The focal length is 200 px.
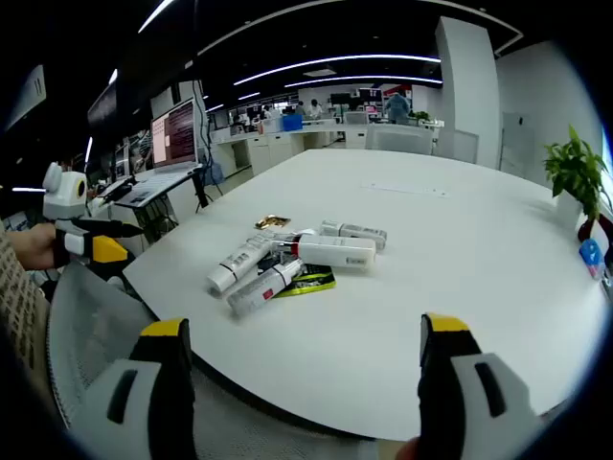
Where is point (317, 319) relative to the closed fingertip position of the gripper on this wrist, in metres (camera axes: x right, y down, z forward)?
(0.005, 0.058, 0.108)

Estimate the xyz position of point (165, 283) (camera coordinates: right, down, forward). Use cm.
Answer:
(-27.3, 10.5, 31.5)

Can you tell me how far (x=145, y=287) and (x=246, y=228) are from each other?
274mm

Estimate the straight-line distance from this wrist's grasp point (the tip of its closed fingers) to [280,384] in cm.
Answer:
12.1

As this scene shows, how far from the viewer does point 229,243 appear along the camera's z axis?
408mm

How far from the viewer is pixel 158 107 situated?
2994 mm

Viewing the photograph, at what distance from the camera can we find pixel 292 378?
0.562 feet

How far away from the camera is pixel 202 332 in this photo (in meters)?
0.226

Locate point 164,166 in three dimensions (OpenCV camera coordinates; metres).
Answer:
(-0.554, -0.250, 0.625)

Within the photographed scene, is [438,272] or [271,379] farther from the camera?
[438,272]

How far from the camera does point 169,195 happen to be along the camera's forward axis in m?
1.638

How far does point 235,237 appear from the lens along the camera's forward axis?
42.7 centimetres

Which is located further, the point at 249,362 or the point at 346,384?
the point at 249,362

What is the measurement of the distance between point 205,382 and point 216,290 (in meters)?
0.155

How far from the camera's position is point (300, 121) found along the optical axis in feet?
8.919

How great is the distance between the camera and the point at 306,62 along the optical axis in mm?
3575

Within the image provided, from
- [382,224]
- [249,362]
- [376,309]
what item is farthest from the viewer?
[382,224]

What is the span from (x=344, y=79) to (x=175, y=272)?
614.7 centimetres

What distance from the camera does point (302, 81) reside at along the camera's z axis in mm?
4546

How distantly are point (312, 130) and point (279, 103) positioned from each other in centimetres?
337.3

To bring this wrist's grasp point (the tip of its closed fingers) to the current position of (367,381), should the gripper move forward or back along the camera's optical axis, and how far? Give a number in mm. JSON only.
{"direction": "forward", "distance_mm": 28}

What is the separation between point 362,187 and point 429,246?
31.0 centimetres

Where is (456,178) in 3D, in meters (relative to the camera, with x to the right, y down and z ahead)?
(0.579, -0.194, 0.590)

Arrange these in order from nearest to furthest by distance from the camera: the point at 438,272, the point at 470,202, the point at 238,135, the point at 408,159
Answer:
1. the point at 438,272
2. the point at 470,202
3. the point at 408,159
4. the point at 238,135

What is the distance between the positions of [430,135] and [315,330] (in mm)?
1317

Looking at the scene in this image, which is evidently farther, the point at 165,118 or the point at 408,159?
the point at 408,159

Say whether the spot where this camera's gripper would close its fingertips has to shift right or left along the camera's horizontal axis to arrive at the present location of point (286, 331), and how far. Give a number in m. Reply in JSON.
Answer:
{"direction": "left", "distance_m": 0.033}
